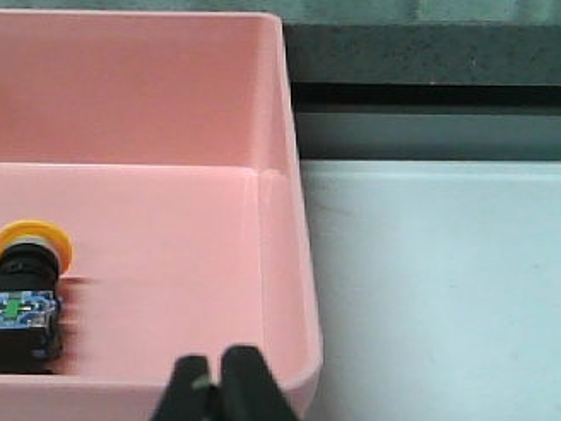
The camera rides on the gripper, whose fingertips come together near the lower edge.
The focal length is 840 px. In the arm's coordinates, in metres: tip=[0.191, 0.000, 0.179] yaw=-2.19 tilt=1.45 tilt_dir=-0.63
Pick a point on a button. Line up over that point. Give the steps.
Button: at (23, 298)
Where the gripper would land: below the image
Error right in the image ≈ -0.084 m
Error up in the image ≈ 0.218 m
Image right, in the arm's axes = (cos(yaw), sin(yaw)) = (cos(-2.19), sin(-2.19)) = (-0.580, -0.814)
Image up, in the arm's axes = (-sin(yaw), cos(yaw)) = (0.814, -0.580)
Move = error right · image right + error up · image up = -0.084 · (-0.580, -0.814) + 0.218 · (0.814, -0.580) = (0.226, -0.058) m
Target = tip + move = (0.191, 0.000) + (0.226, -0.058) = (0.417, -0.058) m
Length of the move = √(0.226² + (-0.058)²) = 0.233 m
Already lined up (within 0.02 m)? 0.233 ≥ 0.02, so no
